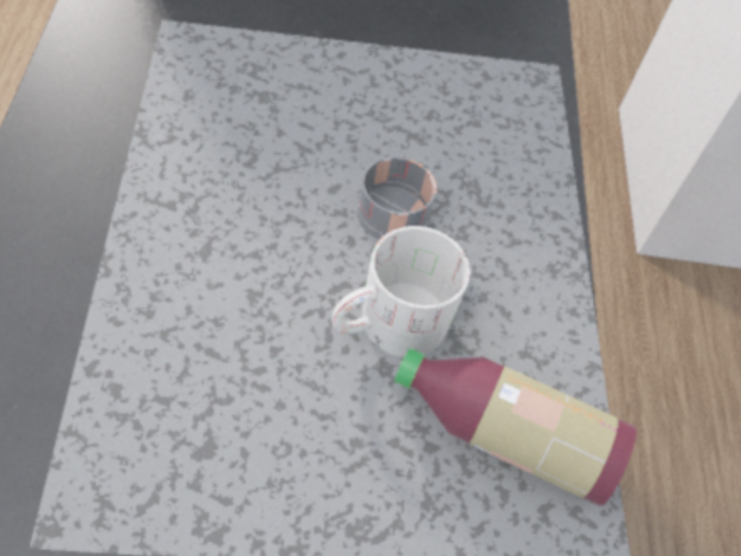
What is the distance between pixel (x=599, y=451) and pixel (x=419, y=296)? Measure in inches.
8.3
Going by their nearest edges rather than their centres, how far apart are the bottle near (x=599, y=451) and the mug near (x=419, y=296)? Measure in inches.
0.4
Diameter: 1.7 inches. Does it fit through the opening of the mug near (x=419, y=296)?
yes
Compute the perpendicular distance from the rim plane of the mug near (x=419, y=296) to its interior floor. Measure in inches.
3.0
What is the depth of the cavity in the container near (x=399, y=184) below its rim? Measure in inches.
1.5
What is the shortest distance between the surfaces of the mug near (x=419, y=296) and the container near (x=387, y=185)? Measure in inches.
1.7
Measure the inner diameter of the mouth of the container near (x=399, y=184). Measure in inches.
2.5
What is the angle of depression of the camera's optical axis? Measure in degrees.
55
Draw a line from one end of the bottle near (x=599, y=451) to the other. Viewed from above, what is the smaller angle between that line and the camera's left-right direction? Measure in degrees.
25
